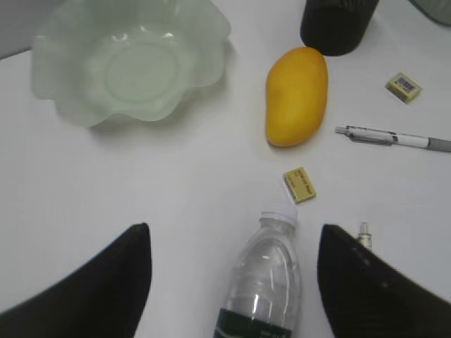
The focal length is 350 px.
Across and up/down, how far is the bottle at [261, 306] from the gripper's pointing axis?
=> Go 2.3 cm right and 12.1 cm down.
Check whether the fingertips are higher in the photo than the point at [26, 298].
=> Yes.
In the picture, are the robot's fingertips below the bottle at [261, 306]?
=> No.
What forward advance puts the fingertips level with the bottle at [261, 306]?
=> Around 10.2 cm forward.
